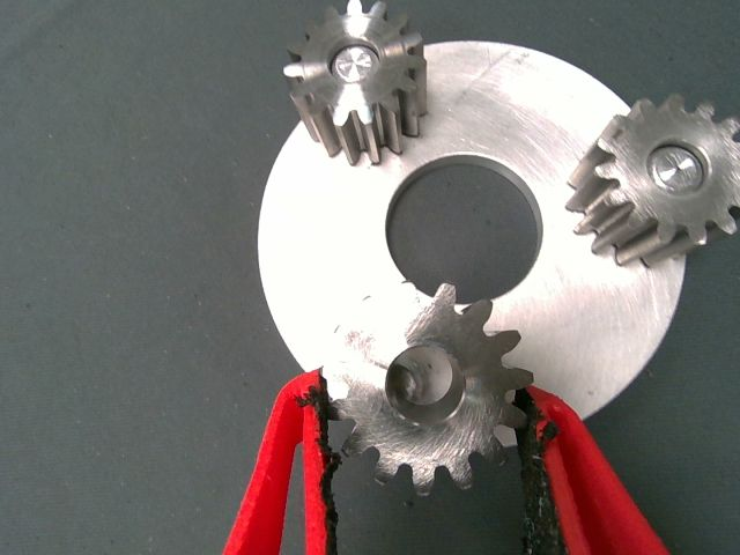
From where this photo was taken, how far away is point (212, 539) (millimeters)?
140
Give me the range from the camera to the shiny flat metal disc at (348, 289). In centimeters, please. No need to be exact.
14
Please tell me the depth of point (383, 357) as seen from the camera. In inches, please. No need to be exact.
3
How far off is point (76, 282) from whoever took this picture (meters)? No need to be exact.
0.16
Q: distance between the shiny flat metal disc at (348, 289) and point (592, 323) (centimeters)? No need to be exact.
7
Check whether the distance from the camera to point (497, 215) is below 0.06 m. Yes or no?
no
